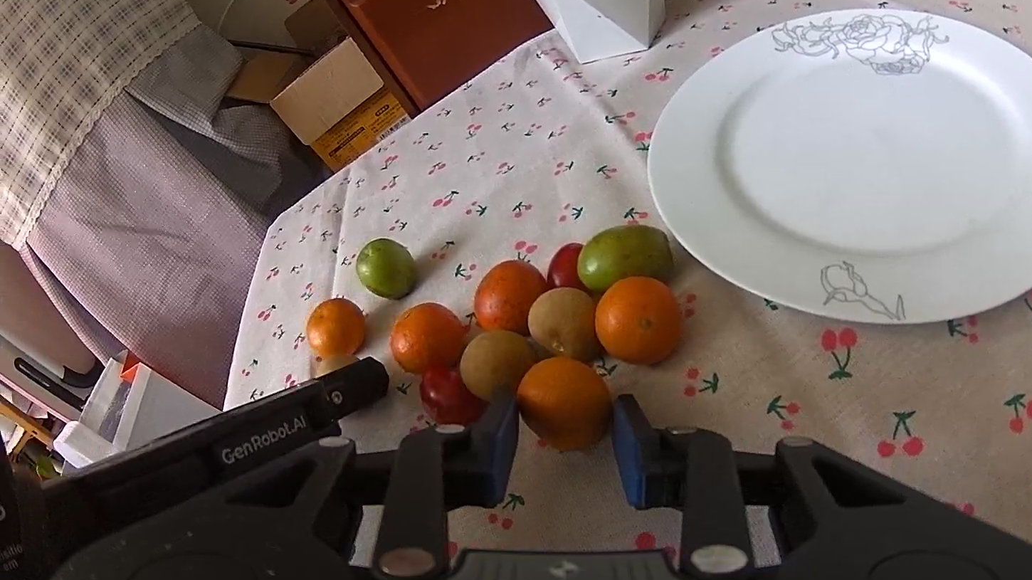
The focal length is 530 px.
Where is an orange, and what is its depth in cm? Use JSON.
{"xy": [638, 318], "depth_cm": 16.9}
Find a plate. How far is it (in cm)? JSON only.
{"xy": [855, 164], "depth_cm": 18.9}
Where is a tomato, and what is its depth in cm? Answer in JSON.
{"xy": [445, 395], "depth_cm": 19.4}
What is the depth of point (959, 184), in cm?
15.9
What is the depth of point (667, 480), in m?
0.09
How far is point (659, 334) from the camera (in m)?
0.17
